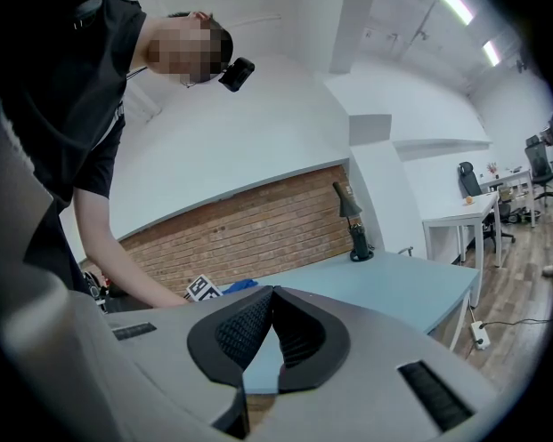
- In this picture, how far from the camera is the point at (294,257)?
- Approx. 96.1cm.
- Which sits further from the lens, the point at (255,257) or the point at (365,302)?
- The point at (255,257).
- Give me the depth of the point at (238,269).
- Approx. 97.8cm.
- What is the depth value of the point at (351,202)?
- Approx. 75.2cm.
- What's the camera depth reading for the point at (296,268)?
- Approx. 94.3cm.
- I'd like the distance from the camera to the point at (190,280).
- Approx. 99.7cm.
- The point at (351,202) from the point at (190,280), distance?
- Approx. 137.8cm.
